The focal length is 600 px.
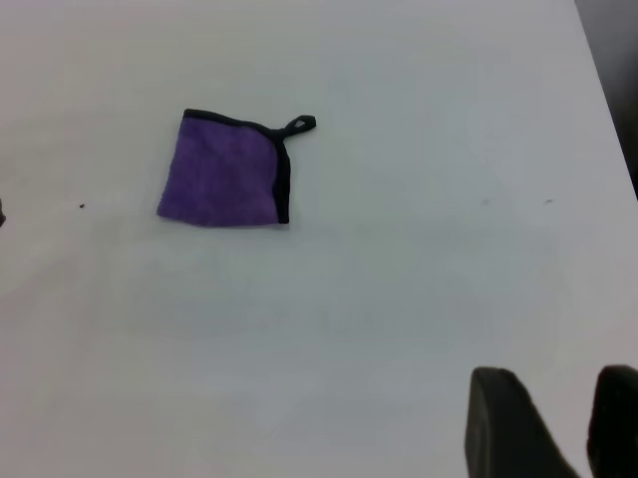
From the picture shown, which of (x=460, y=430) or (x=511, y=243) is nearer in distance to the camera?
(x=460, y=430)

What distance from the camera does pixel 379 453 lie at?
17.83 inches

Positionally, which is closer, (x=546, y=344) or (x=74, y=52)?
(x=546, y=344)

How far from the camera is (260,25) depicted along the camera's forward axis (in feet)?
2.236

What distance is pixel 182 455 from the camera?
1.475 feet

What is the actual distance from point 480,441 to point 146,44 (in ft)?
2.106

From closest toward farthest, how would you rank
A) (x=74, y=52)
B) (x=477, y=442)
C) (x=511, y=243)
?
(x=477, y=442), (x=511, y=243), (x=74, y=52)

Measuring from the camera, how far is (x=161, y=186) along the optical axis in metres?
0.569

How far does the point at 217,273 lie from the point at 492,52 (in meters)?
0.392

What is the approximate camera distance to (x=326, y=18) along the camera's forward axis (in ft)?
2.263

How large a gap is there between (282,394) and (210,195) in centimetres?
19.5

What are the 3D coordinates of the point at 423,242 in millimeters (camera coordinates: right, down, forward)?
(98, -2, 545)

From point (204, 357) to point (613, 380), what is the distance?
40.1 cm

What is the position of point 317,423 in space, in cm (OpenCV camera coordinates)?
(0.3, 13.7, 46.3)

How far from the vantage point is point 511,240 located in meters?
0.548

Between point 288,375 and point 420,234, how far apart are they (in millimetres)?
176

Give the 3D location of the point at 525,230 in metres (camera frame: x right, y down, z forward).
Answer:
(0.193, -0.012, 0.553)

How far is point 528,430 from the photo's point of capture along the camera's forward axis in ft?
0.324

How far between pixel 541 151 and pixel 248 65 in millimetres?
314

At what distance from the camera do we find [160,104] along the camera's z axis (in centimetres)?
62.0

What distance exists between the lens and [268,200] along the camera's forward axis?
55.0cm

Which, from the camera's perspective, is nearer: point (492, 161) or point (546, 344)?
point (546, 344)

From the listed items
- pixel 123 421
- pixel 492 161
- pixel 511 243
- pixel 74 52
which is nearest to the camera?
pixel 123 421
